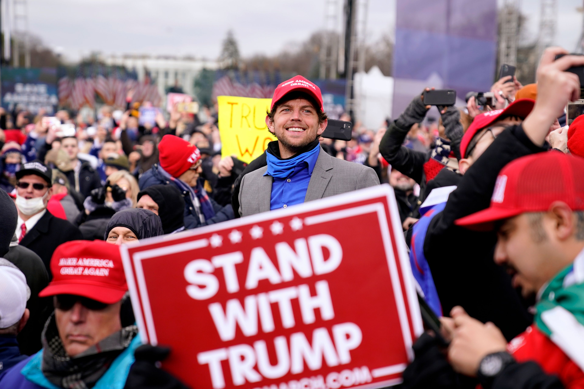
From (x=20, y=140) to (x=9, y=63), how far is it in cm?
1996

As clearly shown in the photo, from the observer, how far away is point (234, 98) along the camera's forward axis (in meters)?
5.53

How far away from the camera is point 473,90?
15320 millimetres

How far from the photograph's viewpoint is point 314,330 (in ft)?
4.90

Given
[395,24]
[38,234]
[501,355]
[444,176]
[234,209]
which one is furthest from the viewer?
[395,24]

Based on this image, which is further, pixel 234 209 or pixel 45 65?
pixel 45 65

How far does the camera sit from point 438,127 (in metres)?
5.00

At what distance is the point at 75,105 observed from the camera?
32.9 meters

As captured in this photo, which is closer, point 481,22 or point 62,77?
point 481,22

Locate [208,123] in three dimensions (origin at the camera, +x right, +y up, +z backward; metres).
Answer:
(-2.43, 2.07, -16.23)

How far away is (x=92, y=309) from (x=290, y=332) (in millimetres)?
819

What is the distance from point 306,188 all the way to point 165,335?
1.57m

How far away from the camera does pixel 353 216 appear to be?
1.51m

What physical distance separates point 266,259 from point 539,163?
0.75 metres

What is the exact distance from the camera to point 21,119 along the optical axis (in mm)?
15125

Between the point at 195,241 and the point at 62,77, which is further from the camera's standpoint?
the point at 62,77

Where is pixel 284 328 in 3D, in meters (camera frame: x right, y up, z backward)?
(-0.02, -0.36, -1.50)

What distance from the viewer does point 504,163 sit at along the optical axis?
171cm

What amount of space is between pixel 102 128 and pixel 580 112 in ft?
36.6

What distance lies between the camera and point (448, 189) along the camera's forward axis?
229cm

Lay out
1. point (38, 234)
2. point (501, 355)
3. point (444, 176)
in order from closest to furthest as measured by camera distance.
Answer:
point (501, 355), point (444, 176), point (38, 234)

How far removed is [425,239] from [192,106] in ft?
38.0

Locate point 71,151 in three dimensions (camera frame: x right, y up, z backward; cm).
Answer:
(-313, 62, -791)
